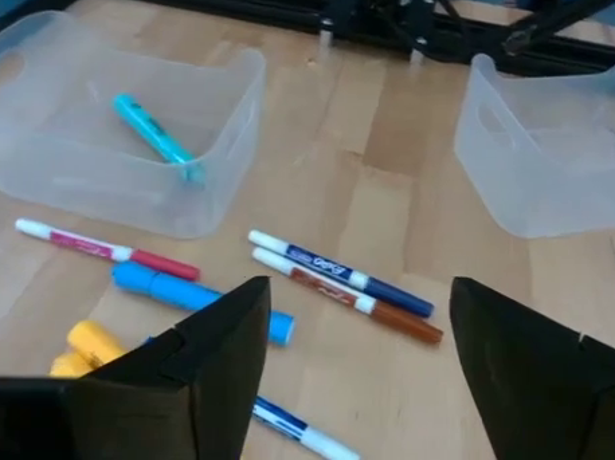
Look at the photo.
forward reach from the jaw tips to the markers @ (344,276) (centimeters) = 16.4
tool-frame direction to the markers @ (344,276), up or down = down
